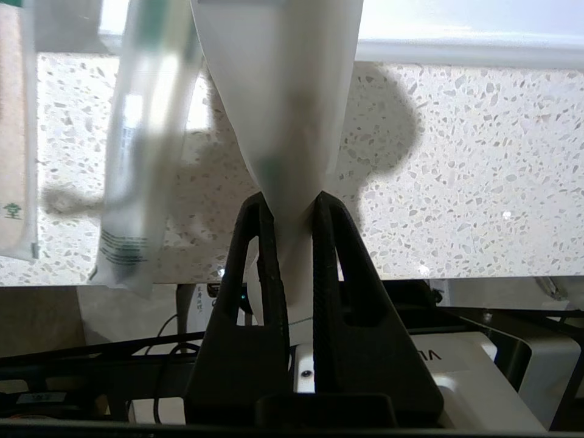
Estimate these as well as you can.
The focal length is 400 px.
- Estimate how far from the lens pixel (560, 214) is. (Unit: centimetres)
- 25.6 centimetres
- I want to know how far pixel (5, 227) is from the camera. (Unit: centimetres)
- 20.0 centimetres
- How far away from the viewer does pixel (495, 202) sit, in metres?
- 0.245 metres
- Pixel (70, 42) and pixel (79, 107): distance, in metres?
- 0.030 metres
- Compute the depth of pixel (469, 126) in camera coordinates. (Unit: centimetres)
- 22.4 centimetres
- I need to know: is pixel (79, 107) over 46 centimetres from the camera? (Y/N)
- N
